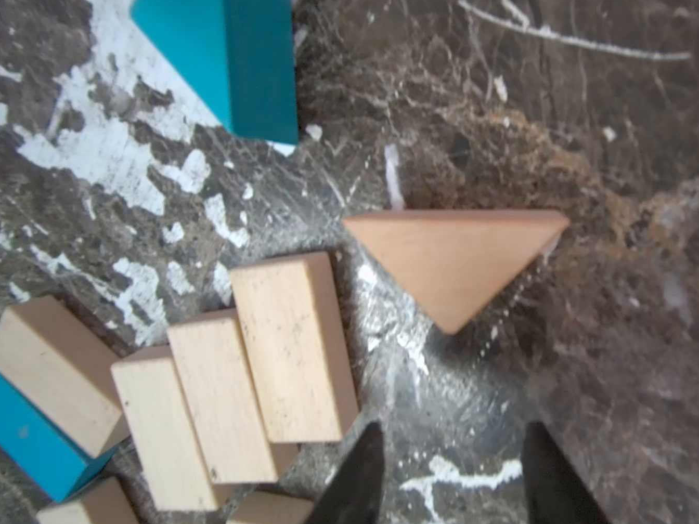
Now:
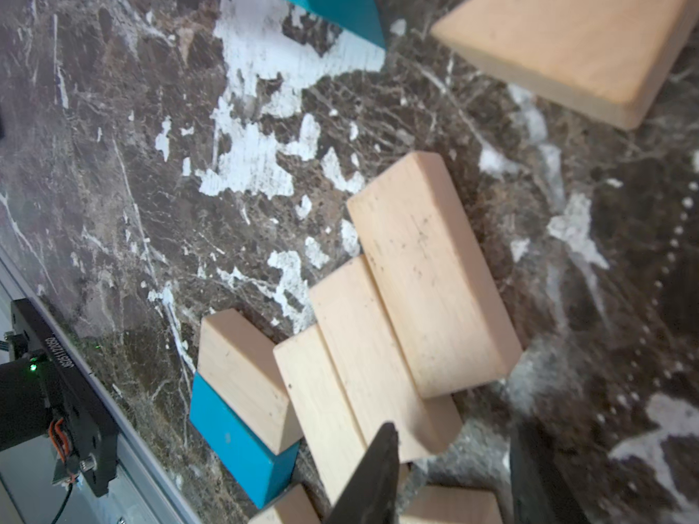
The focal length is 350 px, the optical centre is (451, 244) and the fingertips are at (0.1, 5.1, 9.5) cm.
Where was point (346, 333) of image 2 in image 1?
[204, 376]
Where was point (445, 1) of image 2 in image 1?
[361, 138]
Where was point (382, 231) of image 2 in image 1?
[261, 309]
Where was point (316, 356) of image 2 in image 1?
[166, 385]
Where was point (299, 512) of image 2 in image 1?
[112, 506]
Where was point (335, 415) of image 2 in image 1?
[177, 437]
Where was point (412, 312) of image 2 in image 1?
[274, 379]
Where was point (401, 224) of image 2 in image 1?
[281, 311]
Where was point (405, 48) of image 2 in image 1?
[316, 152]
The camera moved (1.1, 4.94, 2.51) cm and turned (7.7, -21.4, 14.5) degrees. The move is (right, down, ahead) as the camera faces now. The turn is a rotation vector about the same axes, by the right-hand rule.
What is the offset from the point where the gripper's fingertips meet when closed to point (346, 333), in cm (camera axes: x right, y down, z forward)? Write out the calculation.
Same point in image 1: (204, 376)
Lens distortion: small
Without the rotation = (204, 376) rotated by (-7.7, 21.4, -14.5) degrees = (395, 446)
Parallax in y = 446 - 333 = 113 px
Pixels from centre = 446 - 244 = 202 px
Depth = (focal length * move down - pixels from centre * move ahead) / parallax = (350 * 4.94 - 202 * 2.51) / 113 = (1729 - 507.02) / 113 = 1221.98 / 113 = 10.8 cm
Right of the camera: about -3.3 cm
Down from the camera: about 2.6 cm
From the fingertips = (right, down, depth) - fingertips = (-3.3, 2.6, 10.8) - (0.1, 5.1, 9.5) = (-3.4, -2.5, 1.3) cm
Between the fingers? no
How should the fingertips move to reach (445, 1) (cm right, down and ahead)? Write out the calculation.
Same point in image 1: (361, 138)
Lens distortion: small
Without the rotation = (361, 138) rotated by (-7.7, 21.4, -14.5) degrees = (477, 198)
Parallax in y = 198 - 1 = 197 px
Pixels from centre = 198 - 244 = -46 px
Depth = (focal length * move down - pixels from centre * move ahead) / parallax = (350 * 4.94 - (-46) * 2.51) / 197 = (1729 - (-115.46)) / 197 = 1844.46 / 197 = 9.4 cm
Right of the camera: about -0.2 cm
Down from the camera: about -6.1 cm
From the fingertips = (right, down, depth) - fingertips = (-0.2, -6.1, 9.4) - (0.1, 5.1, 9.5) = (-0.3, -11.2, -0.1) cm
Between the fingers? no
